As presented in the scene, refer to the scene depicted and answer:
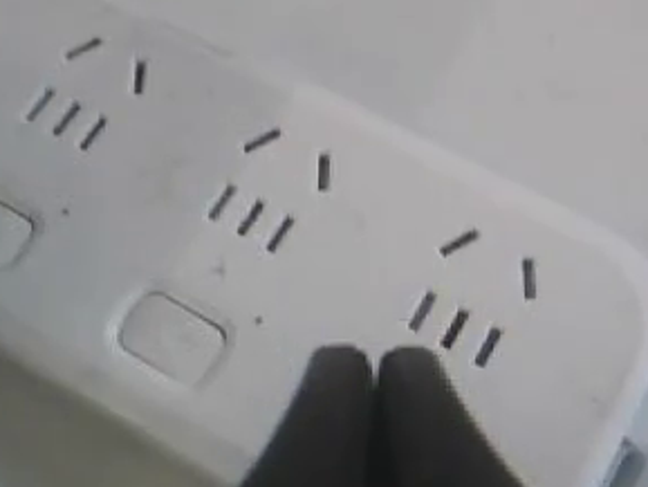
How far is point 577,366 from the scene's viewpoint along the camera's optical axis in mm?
173

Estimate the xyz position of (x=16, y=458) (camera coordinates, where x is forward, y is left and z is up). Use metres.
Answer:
(0.213, 0.057, -0.040)

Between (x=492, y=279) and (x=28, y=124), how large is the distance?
85mm

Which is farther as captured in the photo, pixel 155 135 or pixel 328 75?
pixel 328 75

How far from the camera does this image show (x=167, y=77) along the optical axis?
197mm

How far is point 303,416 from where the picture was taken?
107 millimetres

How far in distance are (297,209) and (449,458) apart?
3.62 inches

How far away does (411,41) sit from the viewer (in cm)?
24.4

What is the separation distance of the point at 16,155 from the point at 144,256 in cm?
3.0

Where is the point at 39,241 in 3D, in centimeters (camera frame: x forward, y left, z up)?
(18.6, 4.7, 0.1)

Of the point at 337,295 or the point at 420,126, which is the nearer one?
the point at 337,295

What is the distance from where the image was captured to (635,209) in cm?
22.3

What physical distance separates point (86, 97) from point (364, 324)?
0.213 feet

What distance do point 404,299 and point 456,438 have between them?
3.02 inches

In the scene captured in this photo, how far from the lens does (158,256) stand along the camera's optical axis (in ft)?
0.603

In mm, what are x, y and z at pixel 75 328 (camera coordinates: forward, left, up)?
(180, 40, -13)

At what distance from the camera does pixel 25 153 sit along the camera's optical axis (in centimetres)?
19.3

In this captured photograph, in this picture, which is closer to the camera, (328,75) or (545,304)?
(545,304)

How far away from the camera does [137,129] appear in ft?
0.633

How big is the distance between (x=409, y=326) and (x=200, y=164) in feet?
0.150

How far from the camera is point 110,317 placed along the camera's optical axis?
0.180m
